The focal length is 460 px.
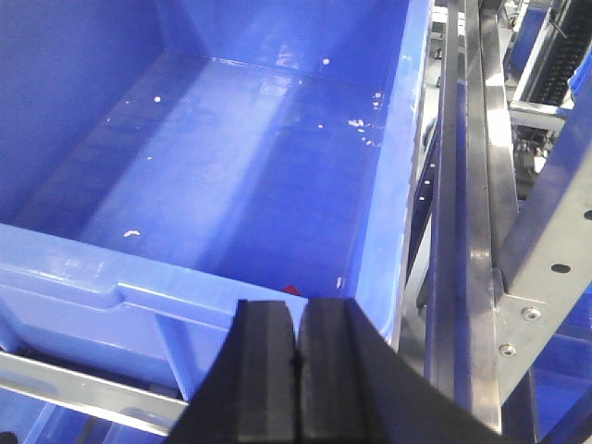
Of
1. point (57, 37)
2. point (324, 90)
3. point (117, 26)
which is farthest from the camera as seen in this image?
point (324, 90)

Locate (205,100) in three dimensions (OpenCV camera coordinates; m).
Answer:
(-0.113, -0.136, 0.578)

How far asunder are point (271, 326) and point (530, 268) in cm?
29.6

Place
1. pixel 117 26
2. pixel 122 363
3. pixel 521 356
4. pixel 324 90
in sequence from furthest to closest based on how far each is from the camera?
pixel 324 90, pixel 117 26, pixel 521 356, pixel 122 363

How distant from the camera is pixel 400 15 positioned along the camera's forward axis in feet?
1.79

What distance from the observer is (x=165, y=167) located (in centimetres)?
49.0

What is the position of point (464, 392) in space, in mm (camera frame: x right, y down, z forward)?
(123, 135, 335)

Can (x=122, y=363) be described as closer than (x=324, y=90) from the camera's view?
Yes

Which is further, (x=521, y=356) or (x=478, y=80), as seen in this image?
(x=478, y=80)

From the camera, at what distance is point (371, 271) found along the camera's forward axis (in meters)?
0.21

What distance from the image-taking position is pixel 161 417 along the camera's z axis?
335 millimetres

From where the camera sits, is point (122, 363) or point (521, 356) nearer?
point (122, 363)

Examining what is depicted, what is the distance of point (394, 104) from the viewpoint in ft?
0.98

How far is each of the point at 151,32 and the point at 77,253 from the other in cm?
47.7

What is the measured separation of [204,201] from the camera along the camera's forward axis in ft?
1.51

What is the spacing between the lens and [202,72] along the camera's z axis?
0.62 metres

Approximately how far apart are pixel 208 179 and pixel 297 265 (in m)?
0.14

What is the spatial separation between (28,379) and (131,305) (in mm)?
204

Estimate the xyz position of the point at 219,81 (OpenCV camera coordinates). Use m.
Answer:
(-0.101, -0.167, 0.607)

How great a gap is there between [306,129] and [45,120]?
0.904 ft

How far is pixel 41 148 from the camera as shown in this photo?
17.65 inches

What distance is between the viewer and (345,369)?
0.281ft

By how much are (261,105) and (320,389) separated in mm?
524
